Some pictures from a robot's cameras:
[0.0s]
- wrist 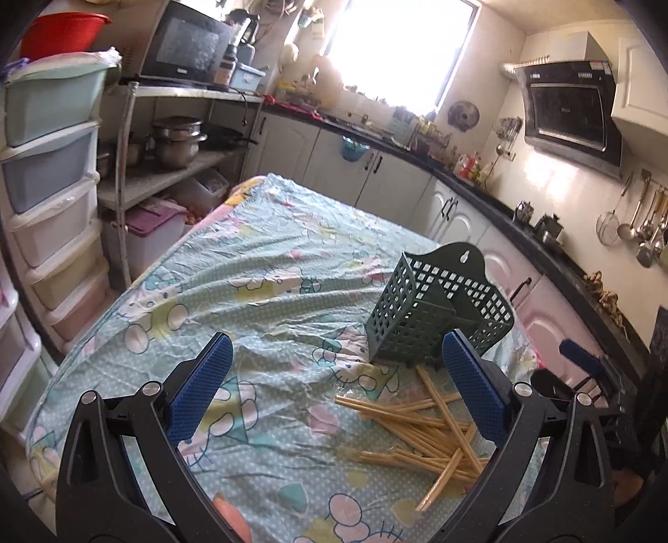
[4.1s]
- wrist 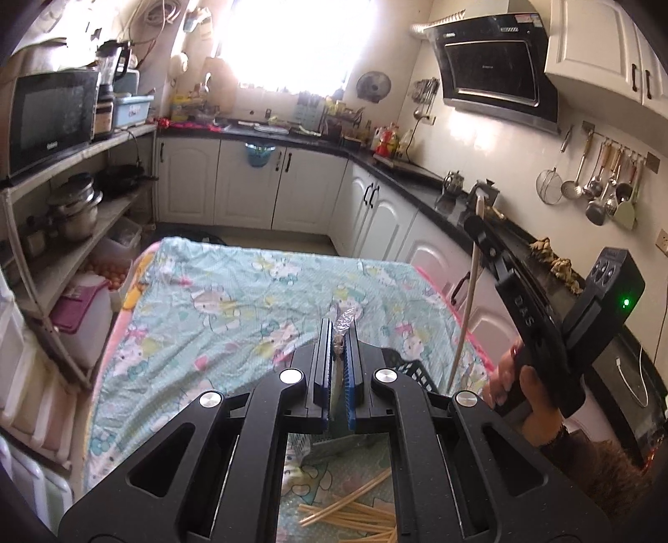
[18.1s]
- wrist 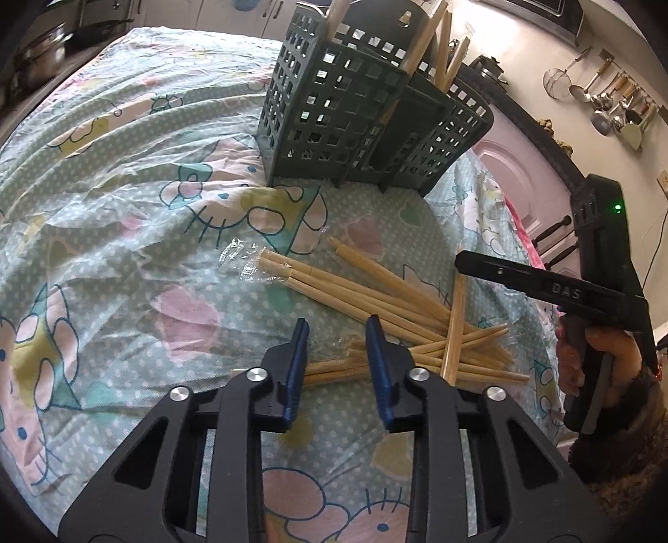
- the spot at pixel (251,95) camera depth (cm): 21.7
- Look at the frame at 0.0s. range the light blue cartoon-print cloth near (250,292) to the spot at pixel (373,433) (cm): 22.5
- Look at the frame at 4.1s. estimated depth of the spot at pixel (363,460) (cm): 28.8
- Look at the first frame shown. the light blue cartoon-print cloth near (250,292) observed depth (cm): 32.1
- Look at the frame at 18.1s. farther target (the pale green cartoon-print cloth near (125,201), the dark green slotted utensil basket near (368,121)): dark green slotted utensil basket
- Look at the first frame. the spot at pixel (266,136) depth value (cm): 153.9
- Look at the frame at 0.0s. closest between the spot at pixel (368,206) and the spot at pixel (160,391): spot at pixel (160,391)
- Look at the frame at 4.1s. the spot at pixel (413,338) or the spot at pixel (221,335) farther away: spot at pixel (413,338)
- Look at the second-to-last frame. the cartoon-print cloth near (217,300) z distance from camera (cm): 47.2
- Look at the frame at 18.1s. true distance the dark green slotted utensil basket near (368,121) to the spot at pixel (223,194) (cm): 10.6
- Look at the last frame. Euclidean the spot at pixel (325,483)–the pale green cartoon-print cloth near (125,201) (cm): 19.0
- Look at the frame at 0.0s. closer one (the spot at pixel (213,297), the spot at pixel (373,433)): spot at pixel (373,433)
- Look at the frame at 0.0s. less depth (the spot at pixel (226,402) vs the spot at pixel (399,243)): spot at pixel (226,402)
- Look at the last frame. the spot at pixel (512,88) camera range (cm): 78.8
